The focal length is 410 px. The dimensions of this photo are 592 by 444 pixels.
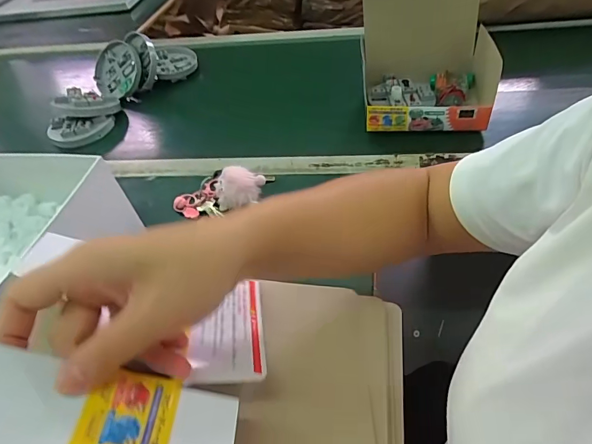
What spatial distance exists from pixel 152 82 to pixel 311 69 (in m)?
0.320

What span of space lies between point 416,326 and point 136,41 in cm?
98.3

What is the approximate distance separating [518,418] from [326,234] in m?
0.163

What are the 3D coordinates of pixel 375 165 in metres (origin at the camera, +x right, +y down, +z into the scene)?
(0.110, -0.077, 0.557)

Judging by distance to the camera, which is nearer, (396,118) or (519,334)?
(519,334)

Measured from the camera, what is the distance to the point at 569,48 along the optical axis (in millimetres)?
780

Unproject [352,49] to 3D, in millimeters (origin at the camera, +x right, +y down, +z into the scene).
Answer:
(121, -365, 859)

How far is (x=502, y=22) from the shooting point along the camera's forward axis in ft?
2.527

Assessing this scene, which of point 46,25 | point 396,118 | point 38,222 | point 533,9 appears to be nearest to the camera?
point 38,222

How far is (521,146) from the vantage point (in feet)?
0.878

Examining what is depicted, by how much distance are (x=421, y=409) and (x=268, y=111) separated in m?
0.640

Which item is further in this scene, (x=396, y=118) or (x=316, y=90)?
(x=316, y=90)

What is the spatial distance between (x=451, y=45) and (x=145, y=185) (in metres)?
0.627

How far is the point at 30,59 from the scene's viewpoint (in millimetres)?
1074

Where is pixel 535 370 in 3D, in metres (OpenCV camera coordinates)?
(0.116, 0.072, 0.194)

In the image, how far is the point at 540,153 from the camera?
25.0cm

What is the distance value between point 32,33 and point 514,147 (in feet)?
4.510

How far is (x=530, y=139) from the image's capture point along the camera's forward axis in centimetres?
26.5

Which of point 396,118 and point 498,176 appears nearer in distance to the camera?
point 498,176

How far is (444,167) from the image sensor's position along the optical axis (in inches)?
13.64

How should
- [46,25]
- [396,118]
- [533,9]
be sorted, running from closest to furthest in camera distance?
[396,118] → [533,9] → [46,25]

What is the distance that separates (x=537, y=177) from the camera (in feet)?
0.801

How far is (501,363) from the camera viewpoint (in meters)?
0.215
